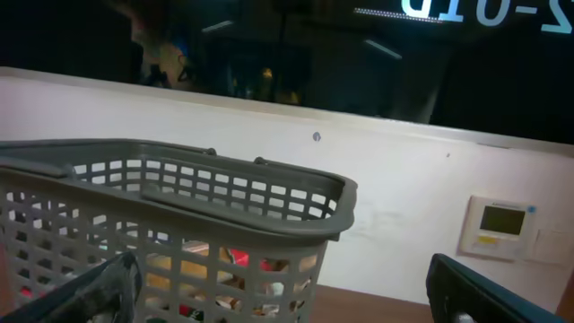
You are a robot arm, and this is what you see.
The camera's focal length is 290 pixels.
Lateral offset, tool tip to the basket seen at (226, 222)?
Probably 4.5 centimetres to the left.
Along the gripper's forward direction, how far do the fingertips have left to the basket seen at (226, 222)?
About 11.0 centimetres along the axis.
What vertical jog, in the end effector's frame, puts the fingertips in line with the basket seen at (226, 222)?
Move 6.4 centimetres down.
